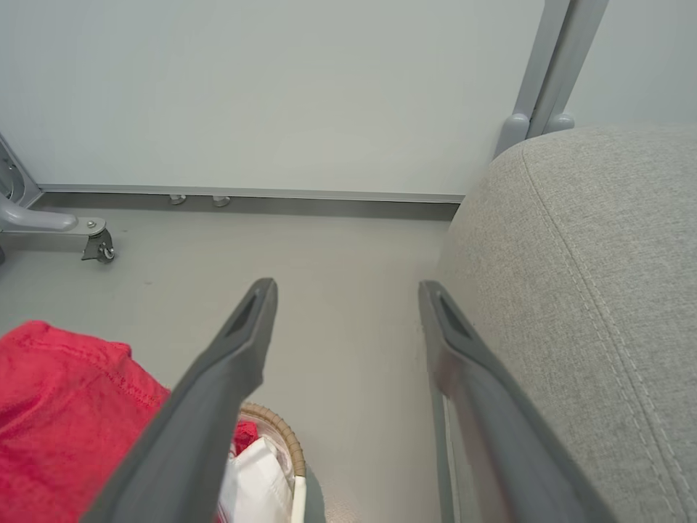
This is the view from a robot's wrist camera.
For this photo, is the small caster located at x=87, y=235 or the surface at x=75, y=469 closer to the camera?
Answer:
surface at x=75, y=469
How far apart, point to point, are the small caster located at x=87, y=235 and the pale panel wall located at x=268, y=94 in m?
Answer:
0.402
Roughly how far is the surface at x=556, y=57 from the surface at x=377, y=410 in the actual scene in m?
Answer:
0.531
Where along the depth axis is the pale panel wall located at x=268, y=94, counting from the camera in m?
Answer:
0.537
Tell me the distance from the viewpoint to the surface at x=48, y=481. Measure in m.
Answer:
0.175
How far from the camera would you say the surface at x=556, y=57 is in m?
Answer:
0.487
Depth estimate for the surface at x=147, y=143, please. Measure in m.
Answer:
0.608
